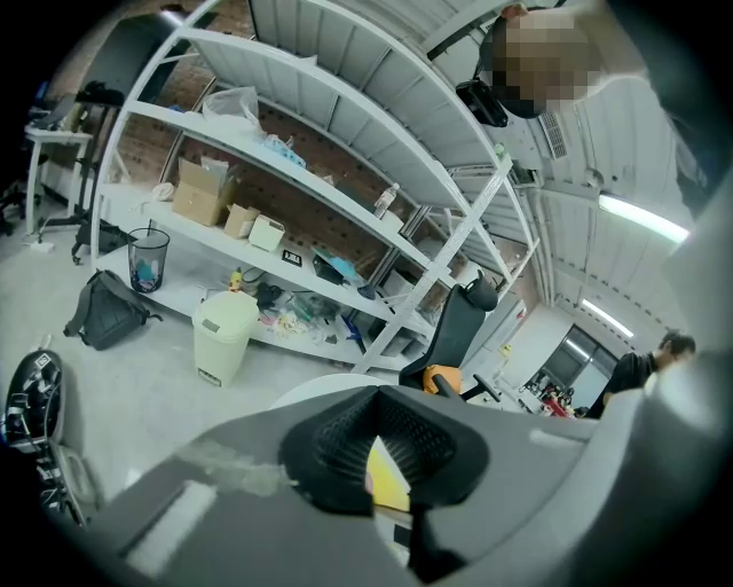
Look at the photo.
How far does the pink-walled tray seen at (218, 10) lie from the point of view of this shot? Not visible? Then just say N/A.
N/A
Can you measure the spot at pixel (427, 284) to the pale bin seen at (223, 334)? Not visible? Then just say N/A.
42.0 inches.
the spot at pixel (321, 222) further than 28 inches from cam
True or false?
True.
